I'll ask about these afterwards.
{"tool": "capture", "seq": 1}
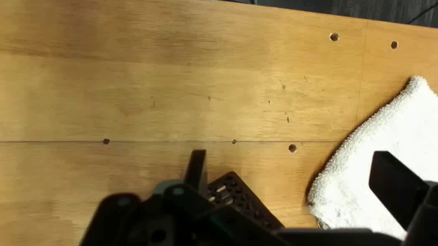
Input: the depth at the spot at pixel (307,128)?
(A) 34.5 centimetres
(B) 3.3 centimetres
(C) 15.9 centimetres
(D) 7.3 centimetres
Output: (A)
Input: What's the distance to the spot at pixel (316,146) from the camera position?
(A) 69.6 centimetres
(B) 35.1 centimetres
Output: (B)
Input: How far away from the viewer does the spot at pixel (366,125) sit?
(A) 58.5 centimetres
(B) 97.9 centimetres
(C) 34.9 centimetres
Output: (C)
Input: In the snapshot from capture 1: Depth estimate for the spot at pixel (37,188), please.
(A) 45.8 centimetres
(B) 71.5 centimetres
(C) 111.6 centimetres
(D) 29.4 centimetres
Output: (D)
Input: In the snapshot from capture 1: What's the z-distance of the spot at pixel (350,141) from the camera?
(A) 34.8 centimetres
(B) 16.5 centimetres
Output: (A)
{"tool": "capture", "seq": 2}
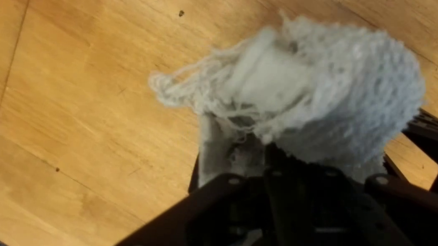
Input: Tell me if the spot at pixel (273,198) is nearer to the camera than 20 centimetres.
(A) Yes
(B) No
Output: (A)
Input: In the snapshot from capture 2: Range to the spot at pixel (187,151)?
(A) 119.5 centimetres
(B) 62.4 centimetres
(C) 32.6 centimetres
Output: (C)
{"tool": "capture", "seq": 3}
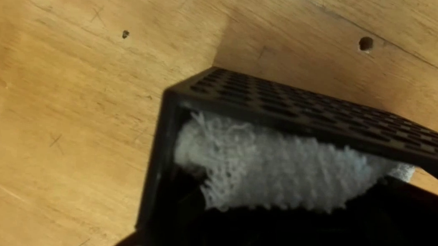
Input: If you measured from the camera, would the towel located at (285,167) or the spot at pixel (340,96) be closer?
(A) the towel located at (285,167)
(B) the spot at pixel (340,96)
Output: (A)
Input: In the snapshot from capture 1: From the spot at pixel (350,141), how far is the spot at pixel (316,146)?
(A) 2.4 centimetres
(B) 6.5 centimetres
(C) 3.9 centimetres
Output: (C)
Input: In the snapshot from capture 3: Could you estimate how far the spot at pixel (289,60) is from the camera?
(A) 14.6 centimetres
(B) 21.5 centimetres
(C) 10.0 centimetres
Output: (B)
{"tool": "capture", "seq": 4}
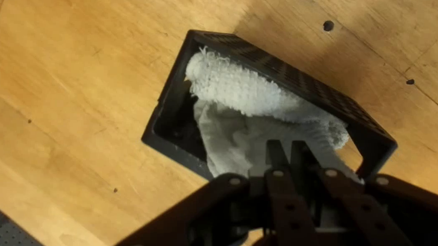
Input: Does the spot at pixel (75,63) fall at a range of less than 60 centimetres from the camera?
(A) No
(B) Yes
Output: (B)
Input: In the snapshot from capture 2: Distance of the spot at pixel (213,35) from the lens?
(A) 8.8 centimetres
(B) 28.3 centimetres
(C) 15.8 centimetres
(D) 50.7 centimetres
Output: (B)
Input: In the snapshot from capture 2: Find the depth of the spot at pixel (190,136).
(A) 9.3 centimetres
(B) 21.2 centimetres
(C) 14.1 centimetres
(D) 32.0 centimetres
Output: (D)
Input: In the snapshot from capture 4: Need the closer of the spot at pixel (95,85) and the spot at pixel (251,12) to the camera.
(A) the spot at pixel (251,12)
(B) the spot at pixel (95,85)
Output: (A)
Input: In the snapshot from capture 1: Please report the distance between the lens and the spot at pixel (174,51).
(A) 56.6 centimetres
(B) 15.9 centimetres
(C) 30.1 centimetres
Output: (C)
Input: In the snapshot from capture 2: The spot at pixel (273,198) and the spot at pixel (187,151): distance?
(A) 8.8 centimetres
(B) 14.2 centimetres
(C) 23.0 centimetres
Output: (C)
